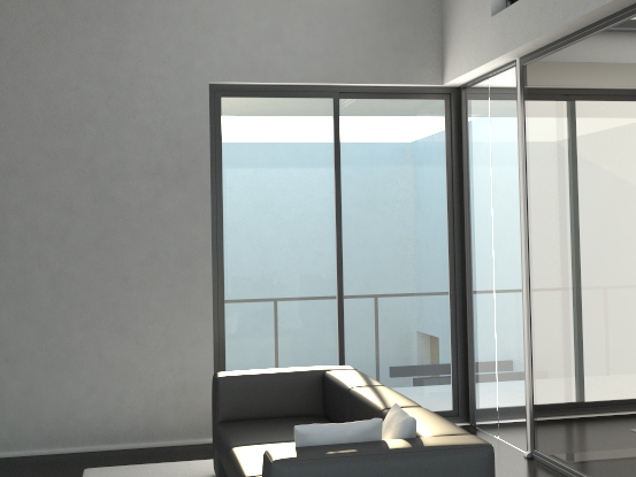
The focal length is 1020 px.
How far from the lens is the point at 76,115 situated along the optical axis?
7.54 metres

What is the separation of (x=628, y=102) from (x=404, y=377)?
3.45 m

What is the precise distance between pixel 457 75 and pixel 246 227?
1.99 m

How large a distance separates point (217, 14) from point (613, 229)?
11.9 feet

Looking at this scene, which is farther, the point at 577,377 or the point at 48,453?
the point at 48,453

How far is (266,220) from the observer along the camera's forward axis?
7895 mm

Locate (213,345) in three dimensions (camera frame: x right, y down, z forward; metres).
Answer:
(-0.79, 0.81, 7.82)

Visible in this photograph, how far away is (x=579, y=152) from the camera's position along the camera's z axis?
19.6 feet

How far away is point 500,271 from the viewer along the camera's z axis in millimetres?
7347

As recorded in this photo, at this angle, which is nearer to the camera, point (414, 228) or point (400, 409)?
point (400, 409)

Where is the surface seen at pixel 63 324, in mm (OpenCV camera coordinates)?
(-1836, 621, 7524)

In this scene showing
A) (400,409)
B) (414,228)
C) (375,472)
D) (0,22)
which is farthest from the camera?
(414,228)

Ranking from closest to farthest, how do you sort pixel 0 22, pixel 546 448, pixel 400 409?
pixel 400 409 → pixel 546 448 → pixel 0 22

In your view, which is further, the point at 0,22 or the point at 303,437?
the point at 0,22

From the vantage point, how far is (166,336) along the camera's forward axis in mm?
7655

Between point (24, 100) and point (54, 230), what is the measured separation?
967 millimetres

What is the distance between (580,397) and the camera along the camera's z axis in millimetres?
6066

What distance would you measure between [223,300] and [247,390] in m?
1.50

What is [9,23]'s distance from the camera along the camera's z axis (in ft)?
24.5

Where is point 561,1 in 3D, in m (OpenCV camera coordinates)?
(1.41, -1.37, 5.78)

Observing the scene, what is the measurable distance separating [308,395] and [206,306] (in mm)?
1512

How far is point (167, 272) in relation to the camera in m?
7.66

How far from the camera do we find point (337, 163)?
7.99 meters
